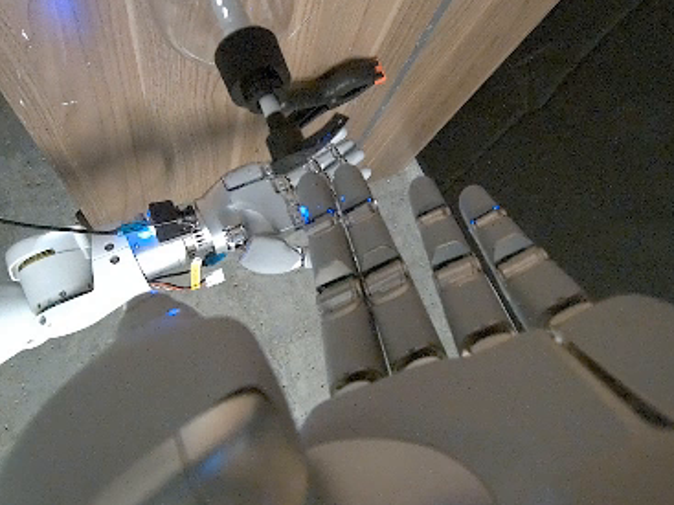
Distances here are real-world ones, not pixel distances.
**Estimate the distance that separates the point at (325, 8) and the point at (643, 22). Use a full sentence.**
The distance of the point at (325, 8) from the point at (643, 22) is about 17.8 inches.

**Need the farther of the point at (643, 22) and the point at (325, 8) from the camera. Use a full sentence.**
Of the point at (643, 22) and the point at (325, 8), the one with the larger depth is the point at (643, 22).

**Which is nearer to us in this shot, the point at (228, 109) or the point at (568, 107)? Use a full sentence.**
In this photo, of the point at (228, 109) and the point at (568, 107), the one closer to the camera is the point at (228, 109).

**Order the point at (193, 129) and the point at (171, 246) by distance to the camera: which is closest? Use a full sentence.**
Of the point at (193, 129) and the point at (171, 246), the camera is closer to the point at (171, 246).

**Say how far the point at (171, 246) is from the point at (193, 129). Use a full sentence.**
The distance from the point at (171, 246) to the point at (193, 129) is 6.4 inches.

